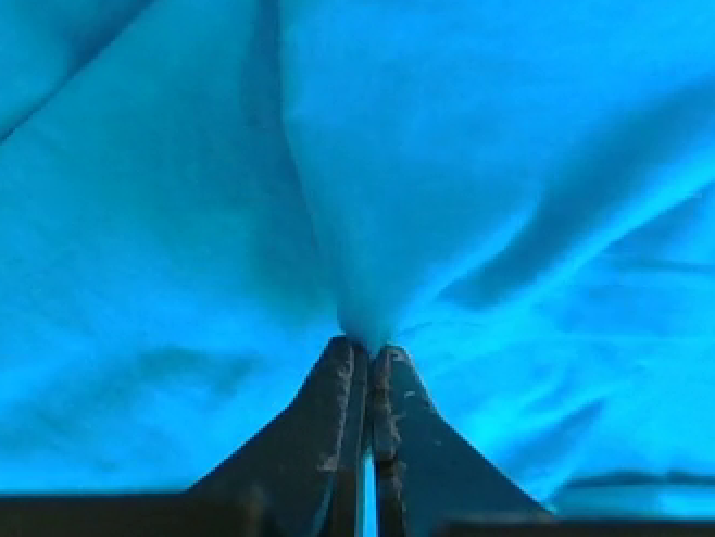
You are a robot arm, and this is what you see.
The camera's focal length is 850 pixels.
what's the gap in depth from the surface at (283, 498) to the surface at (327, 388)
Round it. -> About 4 centimetres.
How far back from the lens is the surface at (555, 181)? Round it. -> About 19 centimetres.
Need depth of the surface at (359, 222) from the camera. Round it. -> About 17 centimetres.
